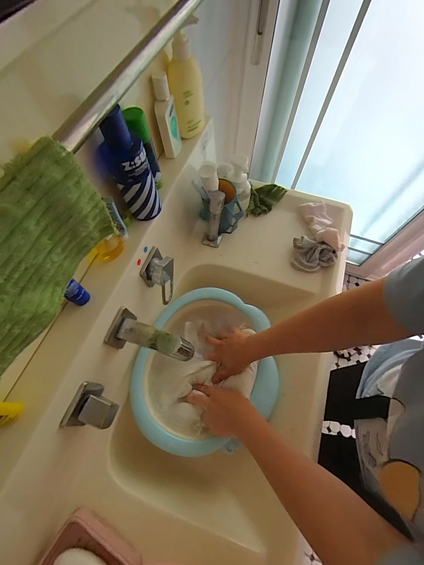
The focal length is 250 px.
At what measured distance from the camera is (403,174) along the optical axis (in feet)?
4.980

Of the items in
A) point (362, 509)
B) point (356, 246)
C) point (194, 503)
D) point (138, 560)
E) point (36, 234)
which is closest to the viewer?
point (36, 234)

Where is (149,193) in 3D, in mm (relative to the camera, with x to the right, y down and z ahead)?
(-101, -144, 404)

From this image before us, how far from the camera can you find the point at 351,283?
1504mm

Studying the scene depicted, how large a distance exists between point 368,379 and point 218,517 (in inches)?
13.98

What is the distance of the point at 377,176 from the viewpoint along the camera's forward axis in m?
1.489

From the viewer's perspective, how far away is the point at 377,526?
9.19 inches

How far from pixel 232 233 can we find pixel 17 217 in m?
0.481

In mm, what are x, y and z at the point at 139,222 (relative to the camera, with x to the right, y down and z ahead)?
(-124, -102, 426)

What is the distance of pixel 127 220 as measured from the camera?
1.367ft

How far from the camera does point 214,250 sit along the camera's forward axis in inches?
23.50

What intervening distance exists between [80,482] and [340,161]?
1632mm

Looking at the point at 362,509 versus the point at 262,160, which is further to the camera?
the point at 262,160

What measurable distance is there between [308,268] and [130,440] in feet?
1.644

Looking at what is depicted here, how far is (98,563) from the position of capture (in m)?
0.354

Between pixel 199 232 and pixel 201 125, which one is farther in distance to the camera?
pixel 199 232

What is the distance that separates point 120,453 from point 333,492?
0.347 meters

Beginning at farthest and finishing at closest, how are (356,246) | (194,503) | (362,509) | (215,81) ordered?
(356,246) → (215,81) → (194,503) → (362,509)

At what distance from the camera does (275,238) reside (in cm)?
62.2

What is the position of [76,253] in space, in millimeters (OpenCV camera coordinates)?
(-134, -28, 245)

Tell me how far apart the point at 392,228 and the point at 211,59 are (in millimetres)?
1035

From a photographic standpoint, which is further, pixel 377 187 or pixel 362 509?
pixel 377 187

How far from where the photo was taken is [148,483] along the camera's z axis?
42.5 centimetres
